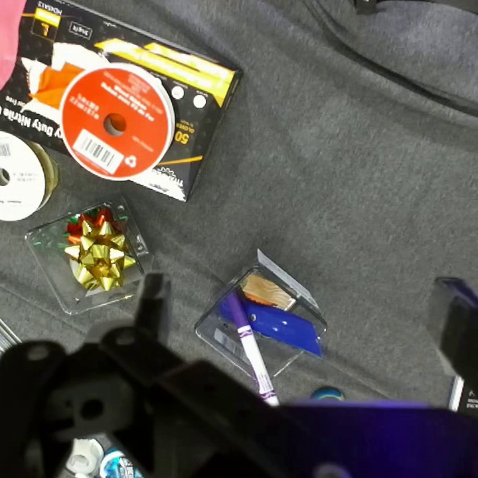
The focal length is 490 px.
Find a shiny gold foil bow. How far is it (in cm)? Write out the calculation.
Location: (100, 259)
Endpoints: (82, 215), (112, 287)
Apparent span = sqrt((112 - 82)^2 + (287 - 215)^2) = 78 px
Real span ≈ 7.8 cm
Distance from the camera = focal length * real span / apparent span = 490 * 7.8 / 78 = 49.0 cm
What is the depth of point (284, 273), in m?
0.534
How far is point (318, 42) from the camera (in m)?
0.463
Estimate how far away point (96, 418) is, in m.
0.115
